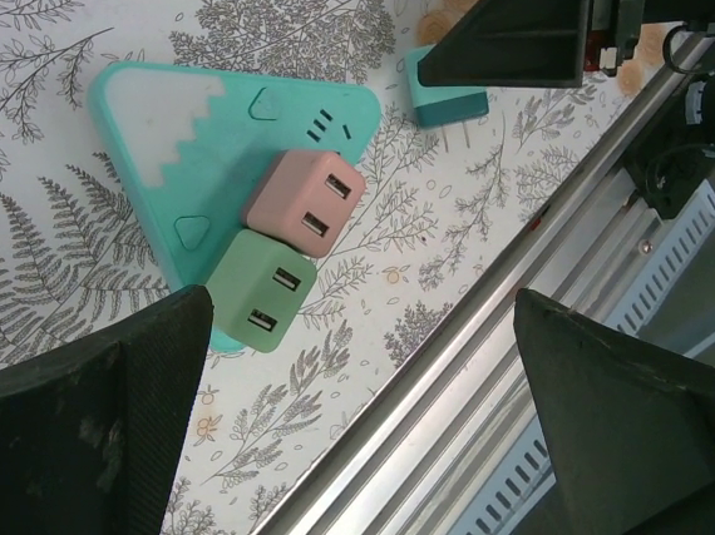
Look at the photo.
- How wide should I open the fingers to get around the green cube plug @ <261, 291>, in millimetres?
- 36 mm.
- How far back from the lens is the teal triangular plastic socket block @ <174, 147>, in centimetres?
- 20.8 cm.
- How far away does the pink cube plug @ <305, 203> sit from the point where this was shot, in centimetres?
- 19.3 cm.
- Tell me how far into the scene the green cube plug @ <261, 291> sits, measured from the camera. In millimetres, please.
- 184 mm.
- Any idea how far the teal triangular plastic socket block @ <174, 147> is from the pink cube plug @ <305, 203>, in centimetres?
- 6.4 cm.
